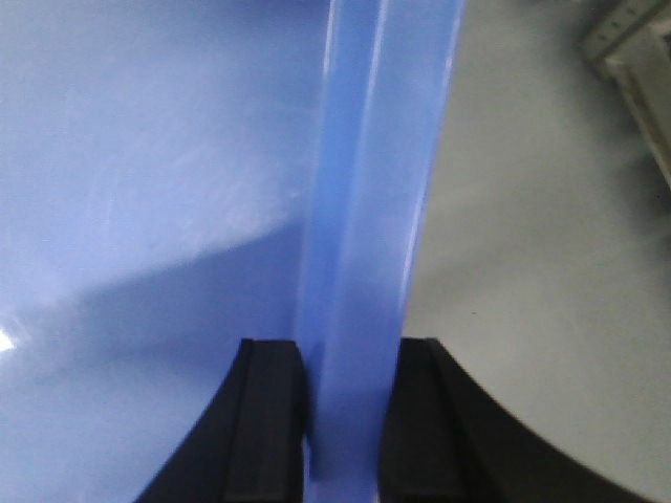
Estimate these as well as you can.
How far does the surface at column 40, row 113 sit from the surface at column 570, row 480? Reply in plain English. Close to 15 centimeters.
What's the distance to the surface at column 297, row 187 from the camera position? Reply in plain English. 16 centimeters, roughly.
Depth reading at the surface at column 320, row 294? Reply in plain English. That's 12 centimeters.
Please report the distance between the lens and the surface at column 570, row 480. Reply in plain English. The surface at column 570, row 480 sits about 7 centimeters away.
How far into the scene is the surface at column 40, row 113, counting from the camera? Reply in plain English. Close to 15 centimeters.
